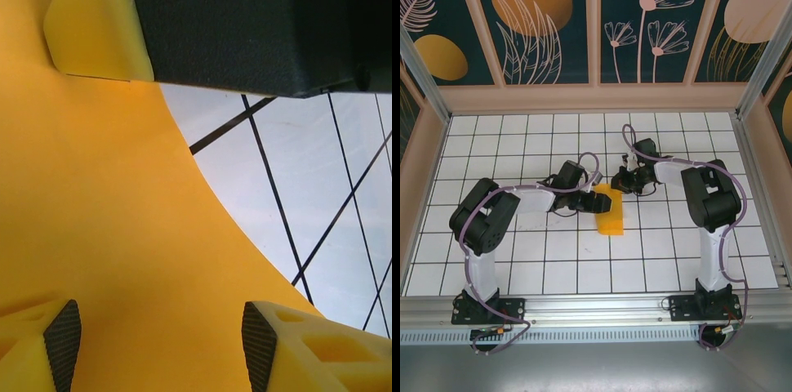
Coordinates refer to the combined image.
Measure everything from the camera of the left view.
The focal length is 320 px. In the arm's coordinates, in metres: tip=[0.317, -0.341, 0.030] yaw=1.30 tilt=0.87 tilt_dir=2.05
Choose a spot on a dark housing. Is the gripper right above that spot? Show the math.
Dark housing: pixel (247, 41)
Where the gripper would land: (122, 303)
Offset right in the image ≈ -0.009 m (measured parallel to the ground, though from here the point appears right of the landing spot)
Offset up in the image ≈ 0.063 m
Image right, in the arm's axes = (cos(yaw), sin(yaw)) = (cos(1.30), sin(1.30)) = (0.267, 0.964)
Image up, in the arm's axes = (-sin(yaw), cos(yaw)) = (-0.964, 0.267)
Move = offset right × image right + offset up × image up = -0.009 × (0.267, 0.964) + 0.063 × (-0.964, 0.267) = (-0.063, 0.008) m
Target = tip + move = (0.317, -0.341) + (-0.063, 0.008) = (0.254, -0.333) m
Length of the move = √((-0.063)² + 0.008²) = 0.064 m
Lined up (within 0.02 m)? 0.064 ≥ 0.02, so no
